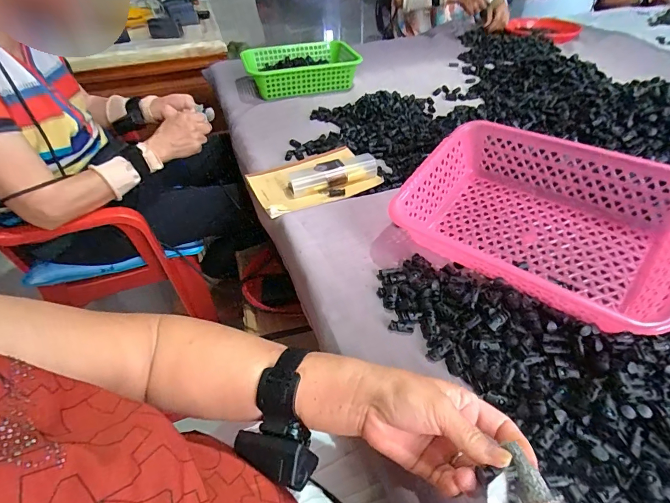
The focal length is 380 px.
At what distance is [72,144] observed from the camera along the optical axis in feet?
2.298

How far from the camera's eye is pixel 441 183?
541mm

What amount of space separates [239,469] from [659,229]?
1.726 ft

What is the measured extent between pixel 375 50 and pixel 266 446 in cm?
139.2

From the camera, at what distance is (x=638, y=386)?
347 millimetres

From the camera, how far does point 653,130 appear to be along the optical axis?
532mm

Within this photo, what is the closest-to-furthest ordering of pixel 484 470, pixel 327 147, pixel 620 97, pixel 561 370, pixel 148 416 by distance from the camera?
pixel 148 416 → pixel 484 470 → pixel 561 370 → pixel 620 97 → pixel 327 147

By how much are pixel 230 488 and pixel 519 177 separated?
517mm

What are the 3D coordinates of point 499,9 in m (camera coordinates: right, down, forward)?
(0.573, -0.845, 1.313)

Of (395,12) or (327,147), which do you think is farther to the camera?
(395,12)

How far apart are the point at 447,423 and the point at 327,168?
0.467 meters

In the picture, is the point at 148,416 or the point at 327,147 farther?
the point at 327,147

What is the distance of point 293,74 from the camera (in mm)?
941

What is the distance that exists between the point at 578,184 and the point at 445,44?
107.0 centimetres

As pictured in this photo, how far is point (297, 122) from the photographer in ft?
2.874

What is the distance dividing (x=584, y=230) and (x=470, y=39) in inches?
45.21

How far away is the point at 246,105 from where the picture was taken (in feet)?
3.180

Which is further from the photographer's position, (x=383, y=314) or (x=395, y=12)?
(x=395, y=12)

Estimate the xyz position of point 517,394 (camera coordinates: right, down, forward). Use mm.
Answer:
(173, 136, 358)

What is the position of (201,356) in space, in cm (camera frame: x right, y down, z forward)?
(-11.6, 9.1, 32.7)

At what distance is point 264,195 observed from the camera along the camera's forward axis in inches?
25.47

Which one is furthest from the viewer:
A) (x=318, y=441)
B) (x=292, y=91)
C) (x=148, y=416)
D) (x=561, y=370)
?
(x=292, y=91)

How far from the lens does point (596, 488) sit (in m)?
0.311
